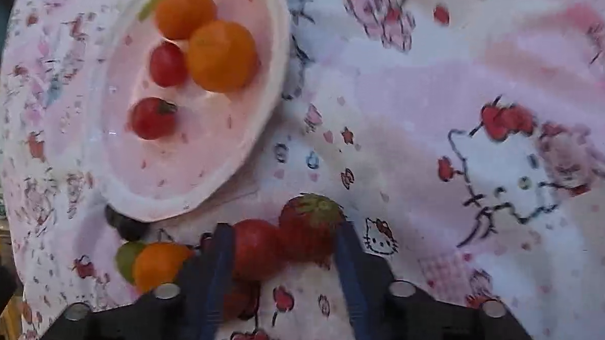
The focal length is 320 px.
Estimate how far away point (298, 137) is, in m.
0.16
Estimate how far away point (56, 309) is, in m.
0.25
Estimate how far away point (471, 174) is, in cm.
10.1
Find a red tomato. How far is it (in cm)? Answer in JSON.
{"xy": [257, 255], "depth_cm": 14.2}
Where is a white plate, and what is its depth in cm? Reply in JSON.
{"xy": [277, 27], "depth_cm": 15.8}
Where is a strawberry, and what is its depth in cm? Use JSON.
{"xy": [309, 224], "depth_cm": 12.9}
